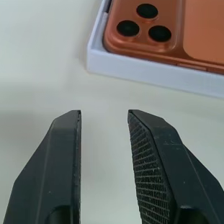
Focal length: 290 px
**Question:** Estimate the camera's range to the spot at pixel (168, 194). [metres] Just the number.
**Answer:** 0.063

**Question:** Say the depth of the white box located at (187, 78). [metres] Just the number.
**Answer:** 0.182

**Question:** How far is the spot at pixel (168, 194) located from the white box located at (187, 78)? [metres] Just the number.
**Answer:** 0.129

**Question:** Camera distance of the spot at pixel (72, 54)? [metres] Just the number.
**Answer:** 0.196

